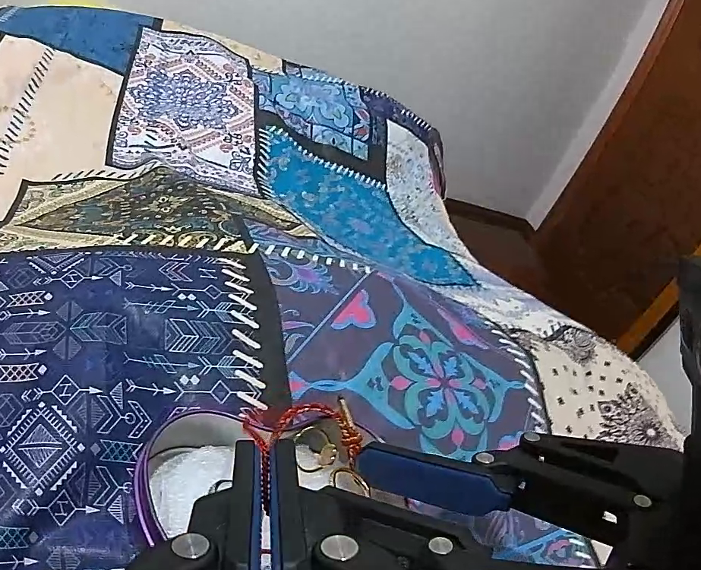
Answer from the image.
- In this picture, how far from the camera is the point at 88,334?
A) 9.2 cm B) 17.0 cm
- B)
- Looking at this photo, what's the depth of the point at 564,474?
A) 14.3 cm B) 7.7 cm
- A)
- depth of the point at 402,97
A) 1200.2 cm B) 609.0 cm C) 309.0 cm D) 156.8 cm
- D)
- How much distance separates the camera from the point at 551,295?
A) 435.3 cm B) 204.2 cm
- B)
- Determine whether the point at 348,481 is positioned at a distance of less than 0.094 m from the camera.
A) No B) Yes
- A)
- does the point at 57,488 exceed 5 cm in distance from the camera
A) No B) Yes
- B)
